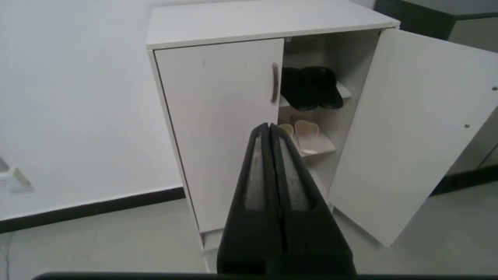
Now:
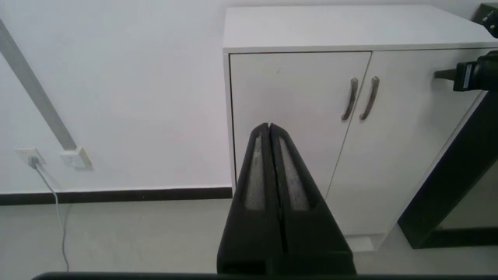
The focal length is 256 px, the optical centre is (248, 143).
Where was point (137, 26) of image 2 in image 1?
[60, 32]
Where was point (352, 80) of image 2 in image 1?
[273, 65]
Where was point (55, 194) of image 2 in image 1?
out of view
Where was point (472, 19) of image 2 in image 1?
[373, 8]
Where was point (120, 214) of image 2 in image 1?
[73, 232]
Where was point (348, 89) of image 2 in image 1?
[272, 74]
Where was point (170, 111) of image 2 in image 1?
[111, 117]
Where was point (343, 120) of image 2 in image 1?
[272, 102]
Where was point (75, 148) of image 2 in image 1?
[7, 169]
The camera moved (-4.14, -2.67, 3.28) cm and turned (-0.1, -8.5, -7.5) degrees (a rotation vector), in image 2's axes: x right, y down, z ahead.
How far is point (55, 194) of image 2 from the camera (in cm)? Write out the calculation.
Match in image 1: out of view, so can't triangulate
Depth ≈ 96.6 cm
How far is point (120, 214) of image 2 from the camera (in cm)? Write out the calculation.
Match in image 1: (73, 232)
Lens distortion: small
With the camera's turn undone = (73, 232) rotated by (0.1, 8.5, 7.5) degrees = (115, 205)
Parallax in y = 205 − 214 = -9 px, too small to triangulate
Depth ≈ 98.3 cm
